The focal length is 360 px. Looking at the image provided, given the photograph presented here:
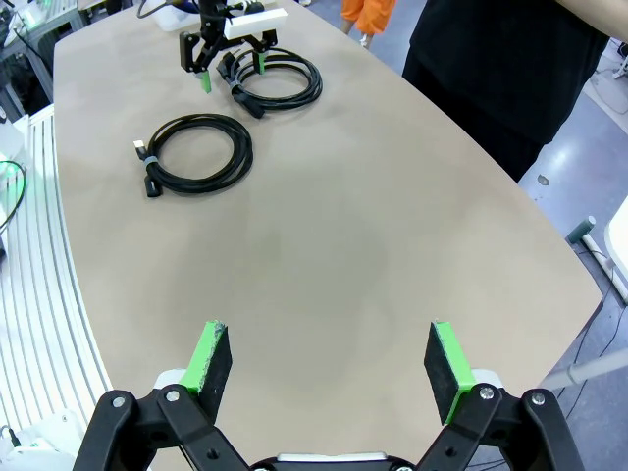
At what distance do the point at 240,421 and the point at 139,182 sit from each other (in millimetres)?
337

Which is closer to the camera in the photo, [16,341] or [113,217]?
[113,217]

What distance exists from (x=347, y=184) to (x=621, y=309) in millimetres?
1814

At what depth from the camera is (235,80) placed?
516mm

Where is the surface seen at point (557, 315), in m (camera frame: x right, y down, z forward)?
(0.310, 0.093, 0.379)

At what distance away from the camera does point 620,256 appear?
436mm

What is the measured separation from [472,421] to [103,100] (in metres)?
0.698

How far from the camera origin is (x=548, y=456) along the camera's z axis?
0.204 feet

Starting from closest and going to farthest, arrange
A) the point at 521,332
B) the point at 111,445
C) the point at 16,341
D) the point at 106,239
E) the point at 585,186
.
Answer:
1. the point at 111,445
2. the point at 521,332
3. the point at 106,239
4. the point at 16,341
5. the point at 585,186

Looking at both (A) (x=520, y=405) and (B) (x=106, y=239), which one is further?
(B) (x=106, y=239)

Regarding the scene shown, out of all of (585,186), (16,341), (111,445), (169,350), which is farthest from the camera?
(585,186)

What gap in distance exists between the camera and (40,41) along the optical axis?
1336 mm

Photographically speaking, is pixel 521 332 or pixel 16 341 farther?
pixel 16 341

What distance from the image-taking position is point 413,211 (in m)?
0.441

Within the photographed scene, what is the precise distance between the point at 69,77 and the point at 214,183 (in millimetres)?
524

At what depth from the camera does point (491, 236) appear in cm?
42.9

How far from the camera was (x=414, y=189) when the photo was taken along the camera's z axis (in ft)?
1.501

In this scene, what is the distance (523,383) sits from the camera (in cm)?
33.9

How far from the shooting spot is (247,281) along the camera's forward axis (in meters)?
0.386

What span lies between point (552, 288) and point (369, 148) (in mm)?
320

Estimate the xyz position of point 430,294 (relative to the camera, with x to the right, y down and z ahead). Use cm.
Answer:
(12.9, 5.8, 38.8)

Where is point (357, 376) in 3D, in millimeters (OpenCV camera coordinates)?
(41, 134, 342)

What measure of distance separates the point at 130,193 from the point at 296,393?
0.335 metres
